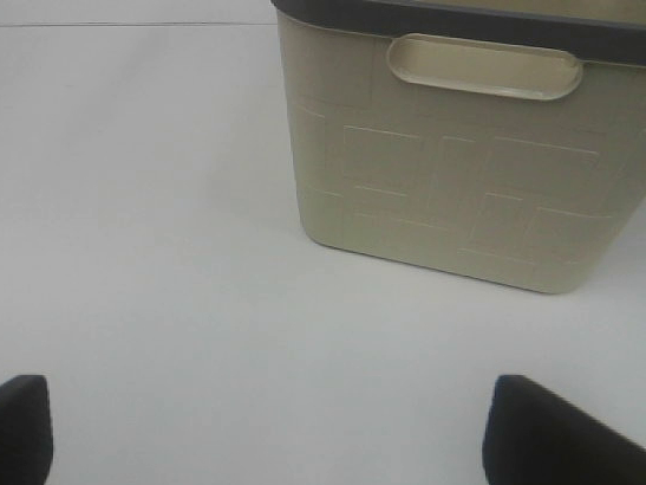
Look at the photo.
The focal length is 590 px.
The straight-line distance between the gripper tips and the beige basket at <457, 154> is 269 millimeters.
